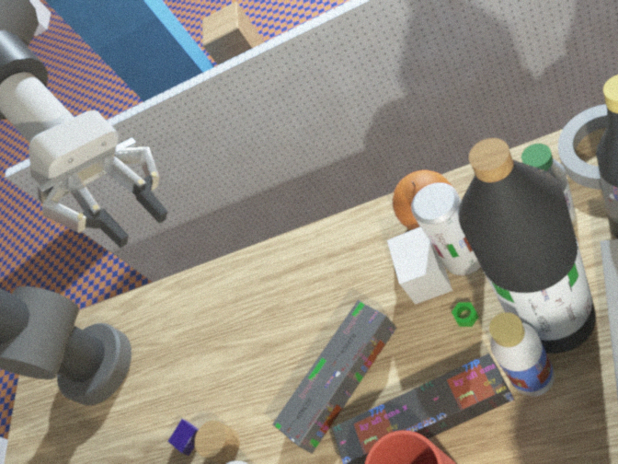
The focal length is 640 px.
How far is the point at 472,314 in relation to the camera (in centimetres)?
75.8

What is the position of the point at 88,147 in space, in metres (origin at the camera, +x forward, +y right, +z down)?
(0.543, -0.188, -0.072)

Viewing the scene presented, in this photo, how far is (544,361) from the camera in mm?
649

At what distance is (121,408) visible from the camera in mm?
938

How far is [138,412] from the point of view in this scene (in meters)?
0.92

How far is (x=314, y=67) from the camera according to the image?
1083 millimetres

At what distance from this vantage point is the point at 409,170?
4.345 feet

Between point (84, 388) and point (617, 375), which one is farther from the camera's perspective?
point (84, 388)

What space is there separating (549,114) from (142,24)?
1177 mm

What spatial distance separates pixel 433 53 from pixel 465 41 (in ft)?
0.18

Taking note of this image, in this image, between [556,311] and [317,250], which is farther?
[317,250]

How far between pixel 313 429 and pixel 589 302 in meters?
0.33

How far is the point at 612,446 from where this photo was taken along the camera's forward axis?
2.102 feet

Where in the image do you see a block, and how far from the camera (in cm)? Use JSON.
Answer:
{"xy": [184, 437], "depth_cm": 84.3}

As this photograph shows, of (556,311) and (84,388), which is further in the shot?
(84,388)

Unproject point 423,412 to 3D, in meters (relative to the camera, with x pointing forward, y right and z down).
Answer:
(0.700, 0.123, 0.195)

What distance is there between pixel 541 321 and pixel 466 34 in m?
0.59

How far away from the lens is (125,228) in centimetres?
138.3

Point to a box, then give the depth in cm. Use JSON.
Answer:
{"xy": [427, 408], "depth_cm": 70.1}
